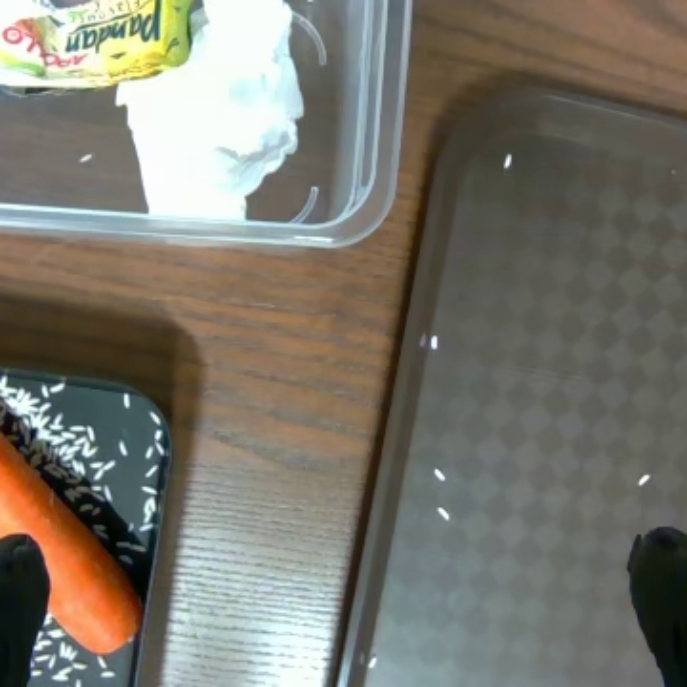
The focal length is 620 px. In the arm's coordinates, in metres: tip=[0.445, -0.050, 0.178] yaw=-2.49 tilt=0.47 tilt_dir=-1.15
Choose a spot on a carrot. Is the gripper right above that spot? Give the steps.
Carrot: at (92, 602)
Where the gripper would land: (289, 419)
Gap right in the image ≈ -0.078 m
Gap up in the image ≈ -0.070 m
Image right, in the arm's axes = (cos(yaw), sin(yaw)) = (cos(-2.49), sin(-2.49)) = (-0.795, -0.606)
Image up, in the arm's axes = (-sin(yaw), cos(yaw)) = (0.606, -0.795)
Move = gap right × image right + gap up × image up = -0.078 × (-0.795, -0.606) + (-0.070) × (0.606, -0.795) = (0.020, 0.103) m
Goal = tip + move = (0.445, -0.050) + (0.020, 0.103) = (0.465, 0.053) m
Length of the move = √(0.020² + 0.103²) = 0.105 m
Lined up (within 0.02 m)? 0.105 ≥ 0.02, so no
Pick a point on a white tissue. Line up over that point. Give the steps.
White tissue: at (214, 111)
Where the gripper would land: (289, 419)
Gap right in the image ≈ -0.032 m
Gap up in the image ≈ 0.126 m
Image right, in the arm's axes = (cos(yaw), sin(yaw)) = (cos(-2.49), sin(-2.49)) = (-0.795, -0.606)
Image up, in the arm's axes = (-sin(yaw), cos(yaw)) = (0.606, -0.795)
Move = gap right × image right + gap up × image up = -0.032 × (-0.795, -0.606) + 0.126 × (0.606, -0.795) = (0.102, -0.081) m
Goal = tip + move = (0.445, -0.050) + (0.102, -0.081) = (0.547, -0.131) m
Length of the move = √(0.102² + (-0.081)²) = 0.130 m
Already lined up (within 0.02 m)? 0.130 ≥ 0.02, so no
